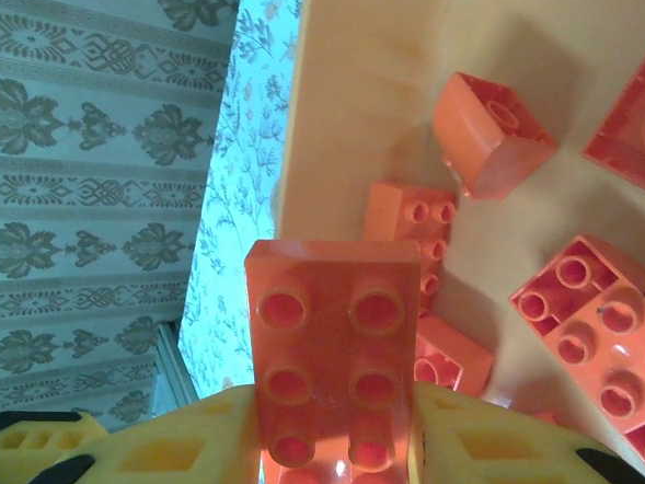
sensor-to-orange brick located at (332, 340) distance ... 7.8 cm
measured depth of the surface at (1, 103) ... 37.1 cm
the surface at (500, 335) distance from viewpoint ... 16.5 cm
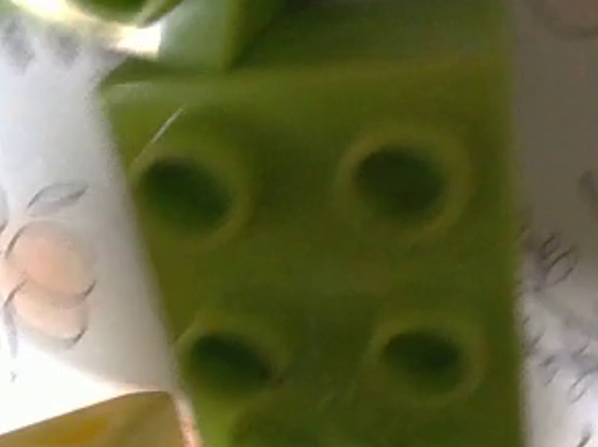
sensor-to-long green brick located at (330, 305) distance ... 7.0 cm
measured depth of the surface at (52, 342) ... 10.7 cm
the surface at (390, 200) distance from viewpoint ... 6.3 cm
